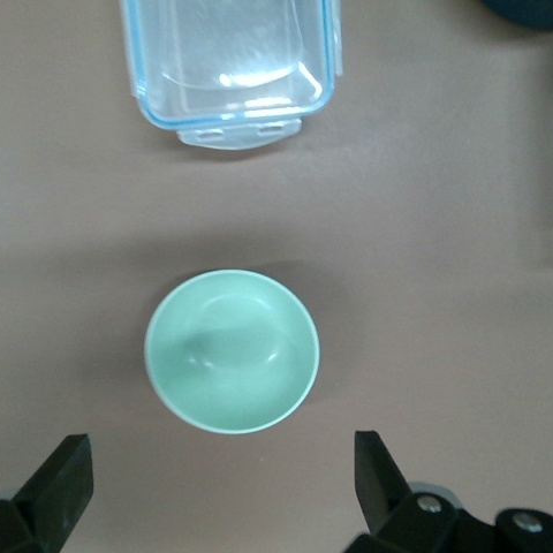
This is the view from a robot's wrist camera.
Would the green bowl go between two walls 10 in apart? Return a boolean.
true
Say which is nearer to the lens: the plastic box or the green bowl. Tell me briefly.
The plastic box.
